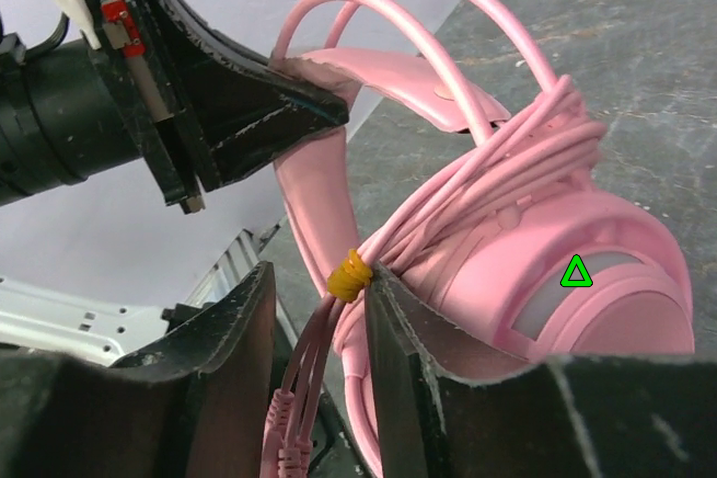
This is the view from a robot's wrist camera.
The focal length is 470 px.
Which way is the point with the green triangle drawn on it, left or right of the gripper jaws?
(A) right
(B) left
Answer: A
